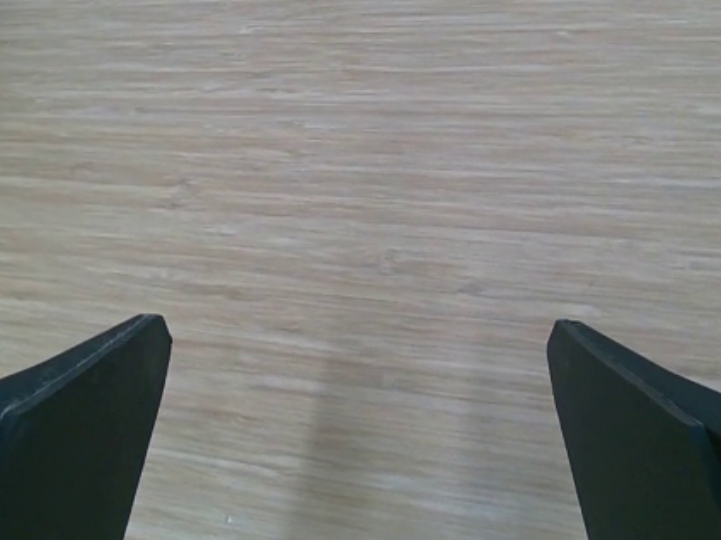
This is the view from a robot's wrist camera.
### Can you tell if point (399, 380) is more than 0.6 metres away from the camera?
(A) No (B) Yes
A

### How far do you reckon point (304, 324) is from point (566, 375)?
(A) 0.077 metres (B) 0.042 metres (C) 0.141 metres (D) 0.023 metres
C

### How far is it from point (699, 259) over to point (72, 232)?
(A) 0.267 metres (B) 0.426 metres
A

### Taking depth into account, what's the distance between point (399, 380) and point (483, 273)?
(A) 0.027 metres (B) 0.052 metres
B

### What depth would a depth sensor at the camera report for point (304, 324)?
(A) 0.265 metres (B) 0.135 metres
A

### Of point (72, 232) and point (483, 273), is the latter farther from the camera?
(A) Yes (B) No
B

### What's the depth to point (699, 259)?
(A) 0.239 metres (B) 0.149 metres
A

